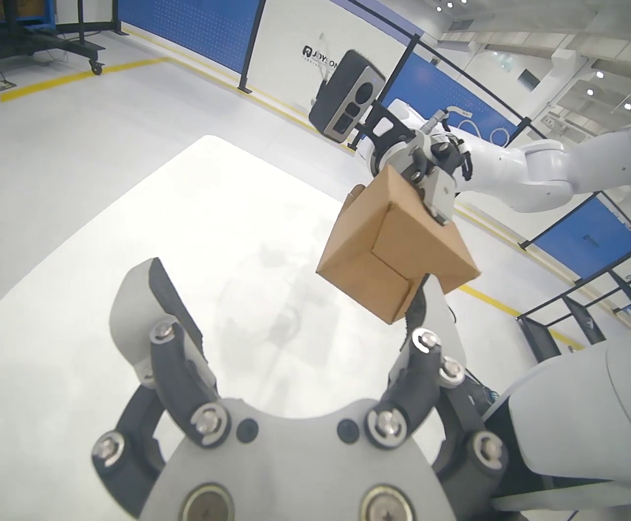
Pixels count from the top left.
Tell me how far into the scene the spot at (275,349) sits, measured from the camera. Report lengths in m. around 0.314 meters
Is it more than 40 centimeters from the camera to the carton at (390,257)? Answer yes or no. no
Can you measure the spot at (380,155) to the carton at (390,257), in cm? around 17.4 centimeters
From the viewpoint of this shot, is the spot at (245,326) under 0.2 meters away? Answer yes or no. no
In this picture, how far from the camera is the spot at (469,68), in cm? around 345.6 centimeters
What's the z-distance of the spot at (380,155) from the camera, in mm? around 278 millimeters
